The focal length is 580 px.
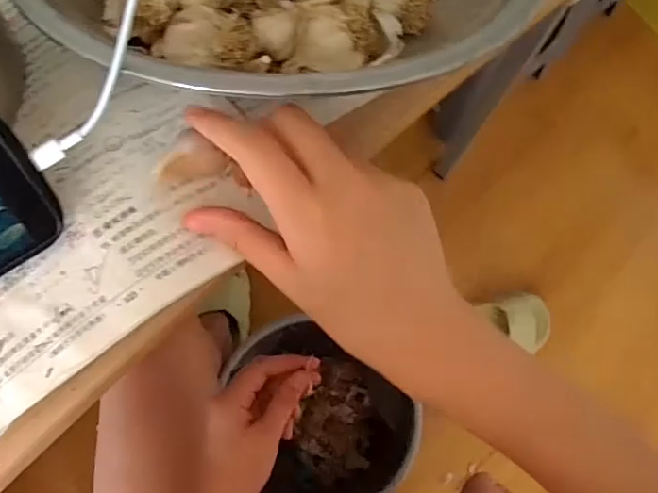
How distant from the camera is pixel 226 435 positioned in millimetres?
405

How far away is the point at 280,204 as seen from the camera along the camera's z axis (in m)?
0.24

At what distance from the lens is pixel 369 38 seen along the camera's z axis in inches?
11.35

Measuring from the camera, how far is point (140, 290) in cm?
25.1

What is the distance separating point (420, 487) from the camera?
3.036 feet

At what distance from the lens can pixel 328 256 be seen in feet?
0.78

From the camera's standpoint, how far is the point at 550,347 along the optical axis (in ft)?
3.33

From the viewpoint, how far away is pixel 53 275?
247 millimetres

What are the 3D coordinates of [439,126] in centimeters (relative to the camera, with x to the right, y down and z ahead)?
(21.7, -23.7, 110.4)

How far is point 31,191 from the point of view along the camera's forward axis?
226mm

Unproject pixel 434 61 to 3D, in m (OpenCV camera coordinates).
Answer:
(0.045, -0.077, 0.231)

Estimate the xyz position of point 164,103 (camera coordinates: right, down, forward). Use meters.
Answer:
(-0.083, -0.079, 0.295)
